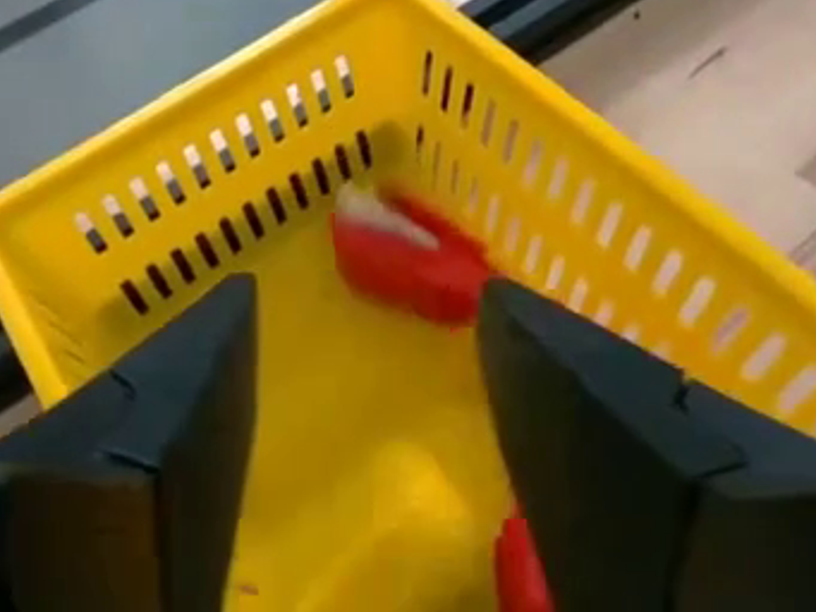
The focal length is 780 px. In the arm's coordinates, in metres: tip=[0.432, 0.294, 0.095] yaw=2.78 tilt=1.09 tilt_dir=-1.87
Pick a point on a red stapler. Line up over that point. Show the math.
Red stapler: pixel (408, 261)
Where the gripper would land: (389, 507)
Error right in the image ≈ 0.008 m
Error up in the image ≈ 0.047 m
Image right, in the arm's axes = (cos(yaw), sin(yaw)) = (cos(2.78), sin(2.78)) = (-0.935, 0.354)
Image up, in the arm's axes = (-sin(yaw), cos(yaw)) = (-0.354, -0.935)
Move = error right × image right + error up × image up = 0.008 × (-0.935, 0.354) + 0.047 × (-0.354, -0.935) = (-0.024, -0.041) m
New position = tip + move = (0.432, 0.294) + (-0.024, -0.041) = (0.408, 0.253) m
Distance to move = √((-0.024)² + (-0.041)²) = 0.048 m
Already lined up (within 0.02 m)? 0.048 ≥ 0.02, so no
